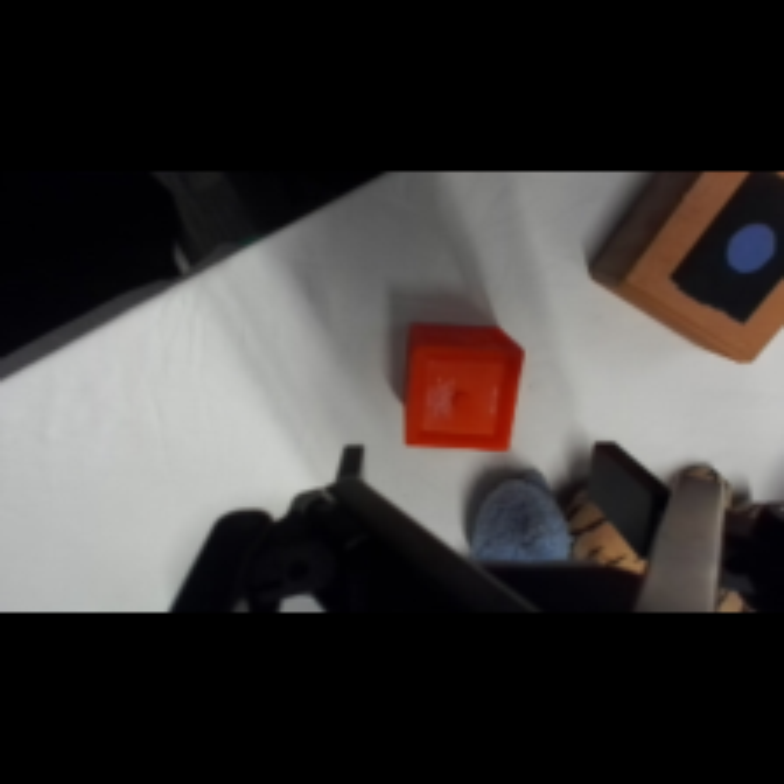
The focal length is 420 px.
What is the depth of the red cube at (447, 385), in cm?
21.4
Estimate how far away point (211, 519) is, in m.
0.302
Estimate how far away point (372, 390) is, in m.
0.268
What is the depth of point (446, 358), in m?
0.210
